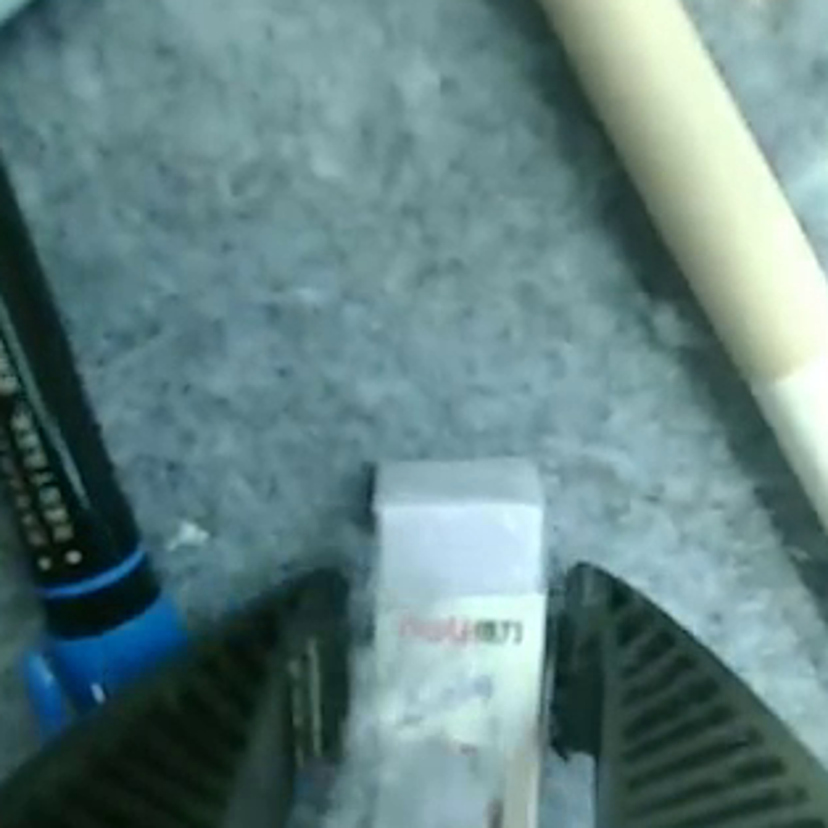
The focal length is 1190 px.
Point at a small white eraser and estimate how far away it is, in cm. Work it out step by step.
Location: (452, 779)
Opposite edges: (367, 732), (538, 736)
Size in pixels = √((538 - 367)² + (736 - 732)²) = 171 px
Real size ≈ 1.7 cm
Distance from the camera = focal length × real size / size in pixels = 1190 × 1.7 / 171 = 11.8 cm
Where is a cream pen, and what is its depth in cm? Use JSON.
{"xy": [768, 352], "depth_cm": 11.2}
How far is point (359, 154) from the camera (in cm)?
11.4
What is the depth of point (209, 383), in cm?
11.9
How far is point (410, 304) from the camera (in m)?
0.118
